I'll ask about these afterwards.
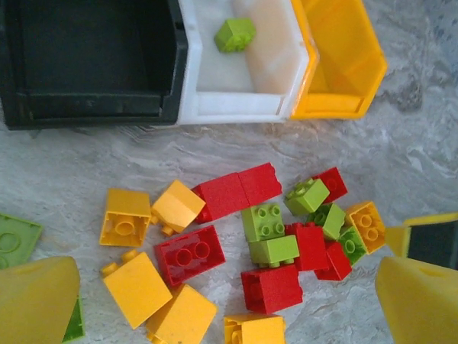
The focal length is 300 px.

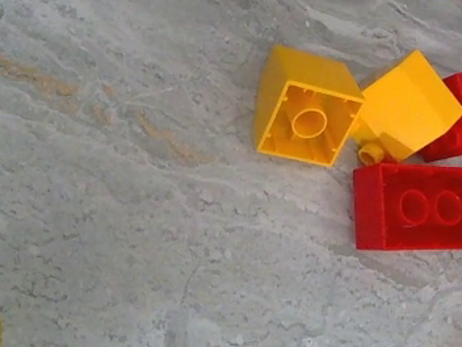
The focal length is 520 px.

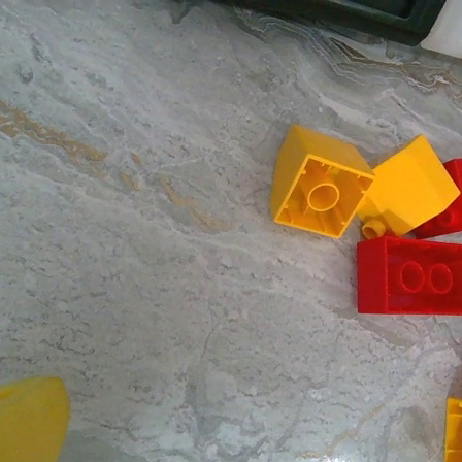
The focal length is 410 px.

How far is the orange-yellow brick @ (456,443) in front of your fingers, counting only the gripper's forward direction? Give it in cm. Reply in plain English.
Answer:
The orange-yellow brick @ (456,443) is 6 centimetres ahead.
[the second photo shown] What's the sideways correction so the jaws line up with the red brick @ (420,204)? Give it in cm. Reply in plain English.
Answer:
About 6 centimetres right.
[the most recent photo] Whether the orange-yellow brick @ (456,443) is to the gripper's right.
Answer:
Yes.
